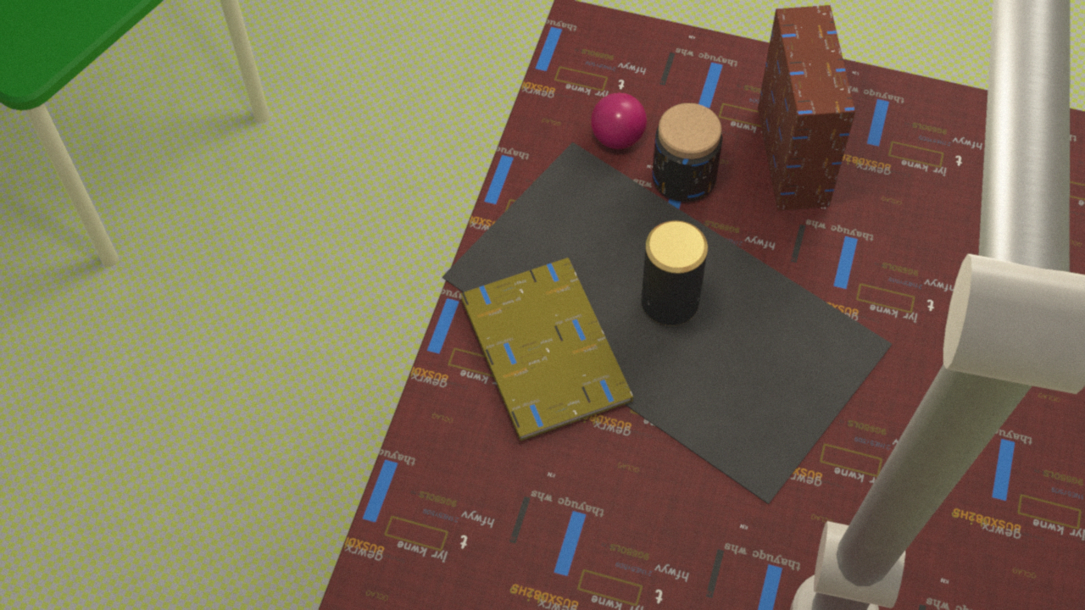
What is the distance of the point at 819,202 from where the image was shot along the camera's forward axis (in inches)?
68.92

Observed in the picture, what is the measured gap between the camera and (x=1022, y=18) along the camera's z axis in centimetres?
95.7

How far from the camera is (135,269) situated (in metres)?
2.527

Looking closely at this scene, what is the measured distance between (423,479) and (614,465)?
0.204 meters

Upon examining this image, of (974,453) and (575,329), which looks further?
(575,329)

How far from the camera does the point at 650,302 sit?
64.98 inches

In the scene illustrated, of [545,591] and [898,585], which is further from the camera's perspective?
[545,591]

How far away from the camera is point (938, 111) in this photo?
1830 mm

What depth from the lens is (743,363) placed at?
165.4 centimetres

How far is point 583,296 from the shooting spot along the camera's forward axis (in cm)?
168.7

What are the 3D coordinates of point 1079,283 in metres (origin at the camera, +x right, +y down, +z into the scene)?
(0.289, -0.012, 0.802)

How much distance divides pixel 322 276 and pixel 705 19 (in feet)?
2.882

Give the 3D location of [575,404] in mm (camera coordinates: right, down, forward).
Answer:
(35, 108, 1618)

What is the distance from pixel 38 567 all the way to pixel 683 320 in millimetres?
1159

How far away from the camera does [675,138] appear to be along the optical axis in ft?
5.540

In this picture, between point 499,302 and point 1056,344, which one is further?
point 499,302

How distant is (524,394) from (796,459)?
30.1 centimetres
